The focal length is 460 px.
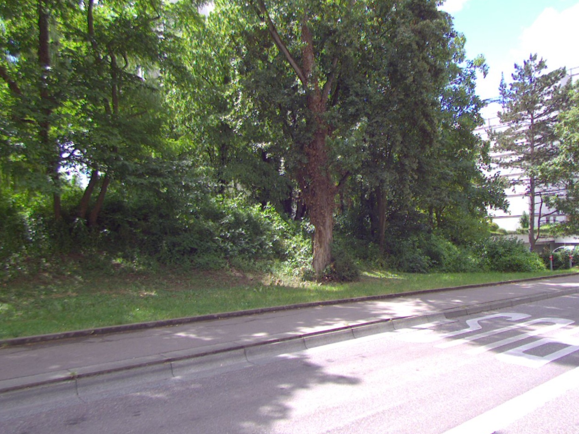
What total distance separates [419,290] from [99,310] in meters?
7.35

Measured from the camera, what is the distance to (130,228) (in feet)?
47.0

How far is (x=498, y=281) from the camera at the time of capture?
14.0 metres

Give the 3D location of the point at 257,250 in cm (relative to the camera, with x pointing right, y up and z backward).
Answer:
(-103, -105, -1488)

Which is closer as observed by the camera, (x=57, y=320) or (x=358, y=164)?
(x=57, y=320)

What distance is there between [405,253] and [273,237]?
273 inches

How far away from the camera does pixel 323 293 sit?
10.2m

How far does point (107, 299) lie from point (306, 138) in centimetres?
661

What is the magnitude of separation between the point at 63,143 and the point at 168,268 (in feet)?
13.0

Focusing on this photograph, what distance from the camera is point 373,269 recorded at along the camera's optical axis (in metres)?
17.5

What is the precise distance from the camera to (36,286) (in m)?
10.2

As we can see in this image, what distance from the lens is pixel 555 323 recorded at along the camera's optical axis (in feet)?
26.3

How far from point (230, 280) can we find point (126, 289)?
284 centimetres

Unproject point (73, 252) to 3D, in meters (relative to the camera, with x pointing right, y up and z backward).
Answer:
(-5.73, -0.91, -12.33)

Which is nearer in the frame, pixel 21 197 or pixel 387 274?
pixel 21 197

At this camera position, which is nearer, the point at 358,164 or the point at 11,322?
the point at 11,322

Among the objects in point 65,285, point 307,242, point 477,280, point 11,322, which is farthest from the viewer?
point 307,242

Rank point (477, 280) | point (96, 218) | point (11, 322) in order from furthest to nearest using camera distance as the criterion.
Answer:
point (96, 218) > point (477, 280) > point (11, 322)

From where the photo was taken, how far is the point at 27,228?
41.3ft

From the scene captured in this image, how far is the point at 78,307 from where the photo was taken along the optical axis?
8451mm

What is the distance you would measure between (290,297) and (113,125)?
6647 millimetres

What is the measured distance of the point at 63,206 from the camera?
13.5m

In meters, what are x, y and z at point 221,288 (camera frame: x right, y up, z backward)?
(-1.69, -1.73, -11.55)
